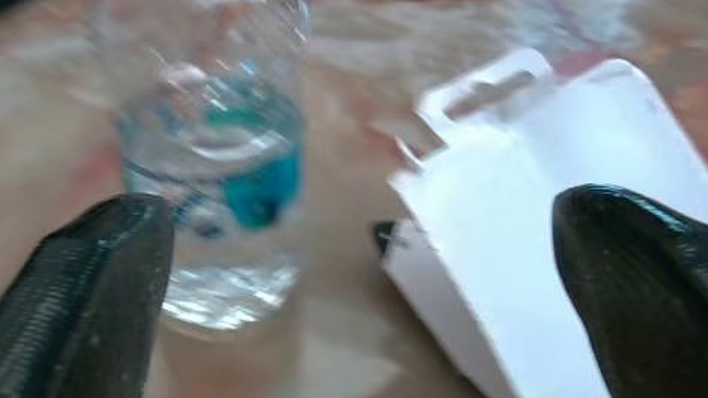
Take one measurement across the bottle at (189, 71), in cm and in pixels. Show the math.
True size ≈ 4.8 cm
Edge pixels: (109, 70), (298, 74)
Apparent size = √((298 - 109)² + (74 - 70)²) = 189 px
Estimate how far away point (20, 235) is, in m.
0.23
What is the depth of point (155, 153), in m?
0.16
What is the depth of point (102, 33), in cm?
14.6
